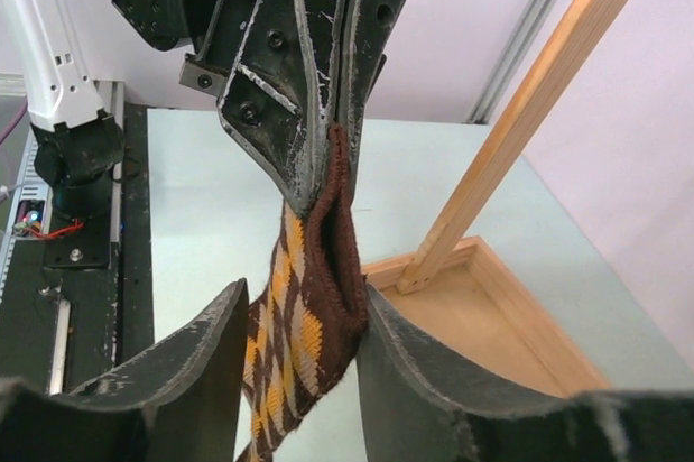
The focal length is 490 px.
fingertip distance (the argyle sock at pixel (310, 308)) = 0.4 inches
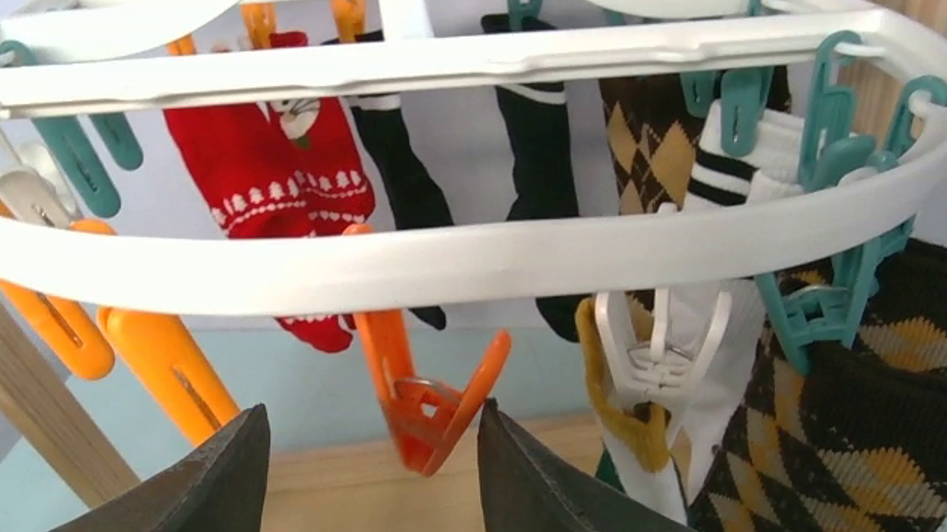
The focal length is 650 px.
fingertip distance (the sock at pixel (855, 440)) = 5.5 inches
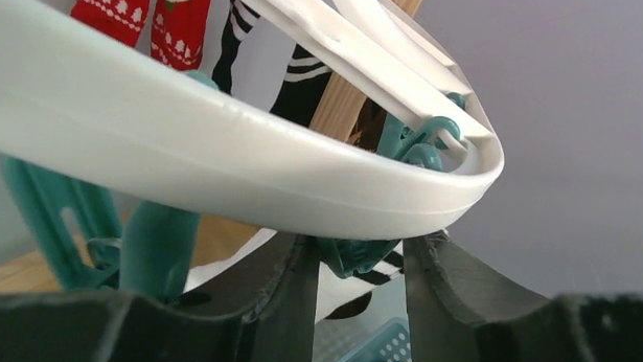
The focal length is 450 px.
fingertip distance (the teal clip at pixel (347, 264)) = 1.1 inches
